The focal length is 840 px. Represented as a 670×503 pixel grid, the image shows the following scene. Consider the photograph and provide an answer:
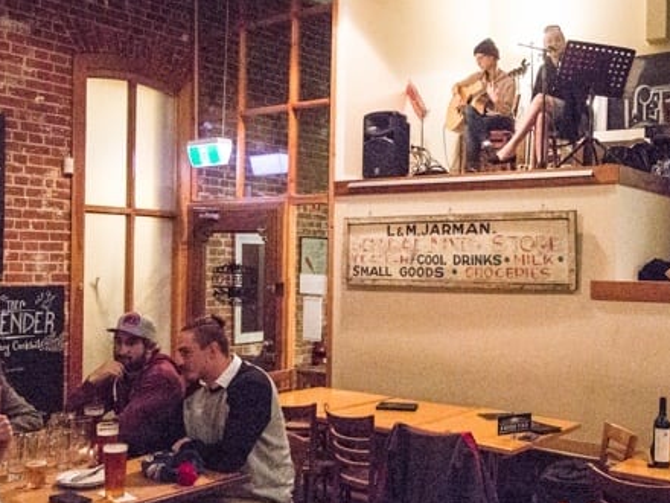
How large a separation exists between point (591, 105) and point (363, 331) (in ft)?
8.08

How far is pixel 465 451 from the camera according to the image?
3521 millimetres

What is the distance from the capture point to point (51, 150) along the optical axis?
6413mm

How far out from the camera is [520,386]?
5.37 meters

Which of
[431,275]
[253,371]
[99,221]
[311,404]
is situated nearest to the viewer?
[253,371]

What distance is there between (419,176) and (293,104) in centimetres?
136

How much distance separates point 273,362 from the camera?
6.67 meters

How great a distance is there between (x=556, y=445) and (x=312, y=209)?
3.50 metres

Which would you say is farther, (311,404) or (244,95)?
(244,95)

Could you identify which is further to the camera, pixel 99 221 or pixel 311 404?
pixel 99 221

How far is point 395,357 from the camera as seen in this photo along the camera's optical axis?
6043 mm

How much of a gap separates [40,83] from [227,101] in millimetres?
1668

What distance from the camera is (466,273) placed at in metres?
5.62

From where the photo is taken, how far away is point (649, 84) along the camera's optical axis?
6804mm

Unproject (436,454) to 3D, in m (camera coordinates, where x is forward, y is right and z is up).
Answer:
(3.59, 0.44, -0.87)

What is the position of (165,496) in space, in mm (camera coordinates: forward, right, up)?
(3087, -605, -879)

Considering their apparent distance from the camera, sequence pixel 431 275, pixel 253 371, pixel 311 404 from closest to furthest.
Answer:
pixel 253 371
pixel 311 404
pixel 431 275

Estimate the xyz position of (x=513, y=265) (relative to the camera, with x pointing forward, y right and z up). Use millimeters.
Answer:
(5380, 1162, -94)

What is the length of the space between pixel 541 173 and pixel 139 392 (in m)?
2.79

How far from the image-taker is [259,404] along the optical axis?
3.45m

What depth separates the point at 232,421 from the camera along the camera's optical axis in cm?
343

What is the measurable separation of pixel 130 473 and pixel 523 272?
2.88 meters

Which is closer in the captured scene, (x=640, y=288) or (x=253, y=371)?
(x=253, y=371)
